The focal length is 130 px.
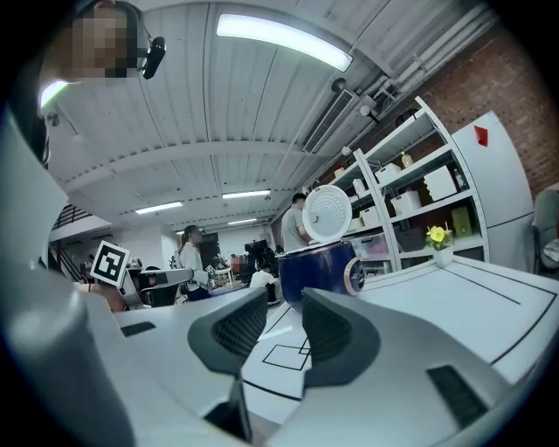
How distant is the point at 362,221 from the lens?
1701mm

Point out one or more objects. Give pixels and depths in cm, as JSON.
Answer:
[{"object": "cooker", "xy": [318, 266], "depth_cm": 34.8}]

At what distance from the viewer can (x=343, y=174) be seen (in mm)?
1730

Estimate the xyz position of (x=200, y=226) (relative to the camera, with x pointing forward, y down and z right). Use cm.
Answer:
(496.6, 6.9, -336.7)

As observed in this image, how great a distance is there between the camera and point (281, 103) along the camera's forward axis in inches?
55.89

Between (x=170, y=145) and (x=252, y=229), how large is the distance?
4.808 meters

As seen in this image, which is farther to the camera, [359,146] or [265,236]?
[265,236]

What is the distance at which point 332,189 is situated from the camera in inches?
21.58

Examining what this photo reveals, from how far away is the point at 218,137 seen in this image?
172.9 centimetres

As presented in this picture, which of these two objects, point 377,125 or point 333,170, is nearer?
point 377,125

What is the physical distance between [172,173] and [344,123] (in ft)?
10.375

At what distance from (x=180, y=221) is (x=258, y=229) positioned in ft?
10.932

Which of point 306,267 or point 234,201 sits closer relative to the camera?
point 306,267

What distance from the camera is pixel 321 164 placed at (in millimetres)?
2999

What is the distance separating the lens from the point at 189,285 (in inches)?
45.89

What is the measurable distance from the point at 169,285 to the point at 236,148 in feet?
7.324

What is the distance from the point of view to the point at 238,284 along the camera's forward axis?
1.584 metres

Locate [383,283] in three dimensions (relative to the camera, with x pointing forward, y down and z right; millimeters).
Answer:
(428, 236, 412)
